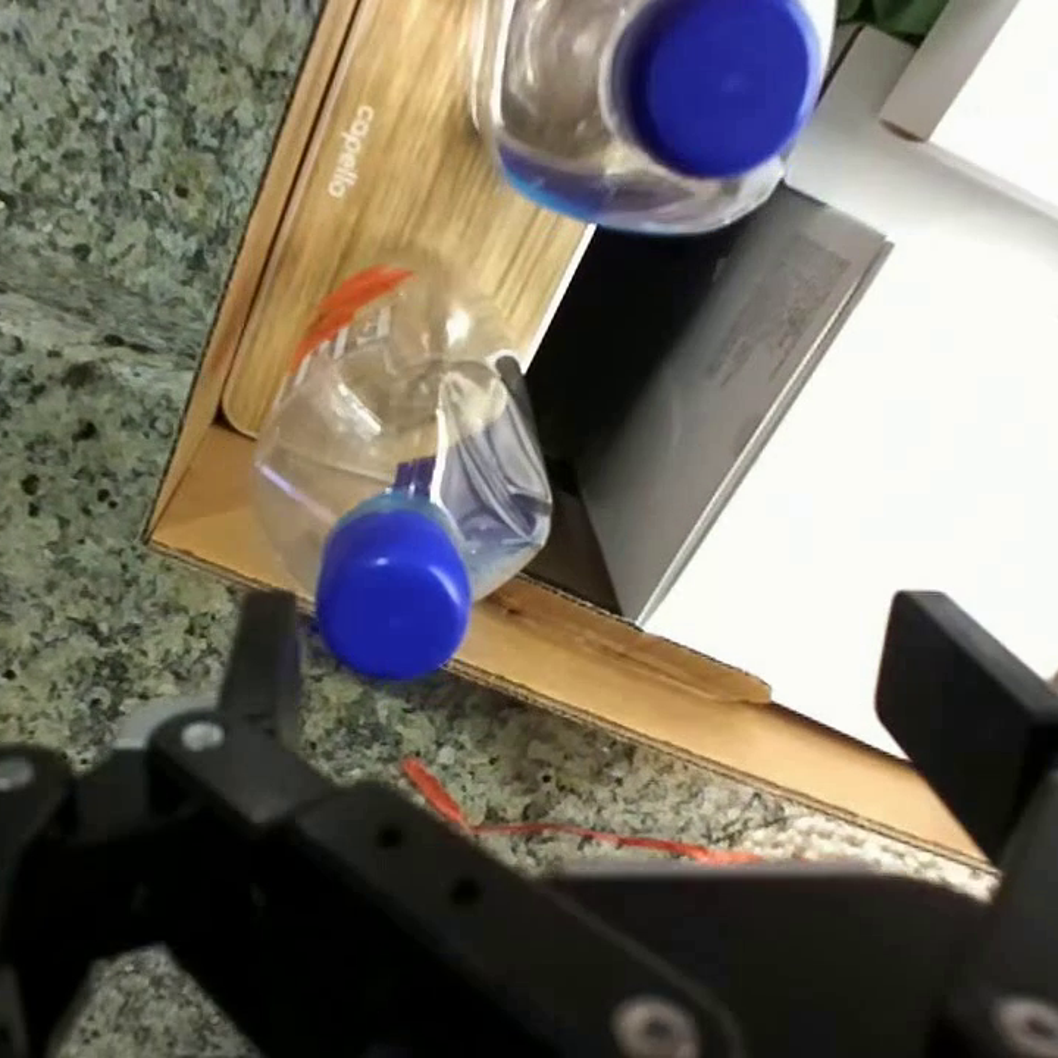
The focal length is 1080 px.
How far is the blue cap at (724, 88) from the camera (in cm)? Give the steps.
True size ≈ 2.9 cm
Edge pixels: (620, 88), (817, 88)
Size in the image = 817 − 620 = 197 px
Distance = focal length × true size / size in the image = 1080 × 2.9 / 197 = 15.9 cm
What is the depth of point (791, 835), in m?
0.52
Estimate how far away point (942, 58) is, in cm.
30.2
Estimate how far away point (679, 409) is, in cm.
38.6
